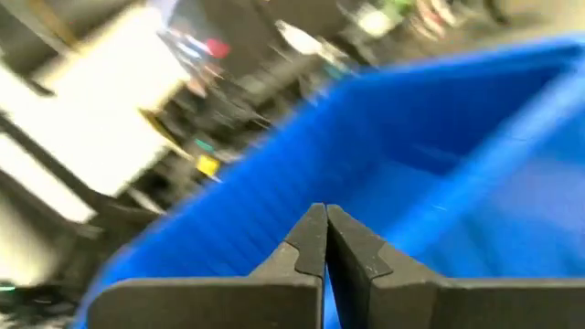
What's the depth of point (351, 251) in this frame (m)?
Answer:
0.069
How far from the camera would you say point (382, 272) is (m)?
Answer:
0.059
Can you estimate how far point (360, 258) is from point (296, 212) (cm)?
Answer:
33.3
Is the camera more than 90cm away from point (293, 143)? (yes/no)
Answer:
no
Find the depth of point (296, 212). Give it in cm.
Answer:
39.6
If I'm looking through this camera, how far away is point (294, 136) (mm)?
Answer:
389
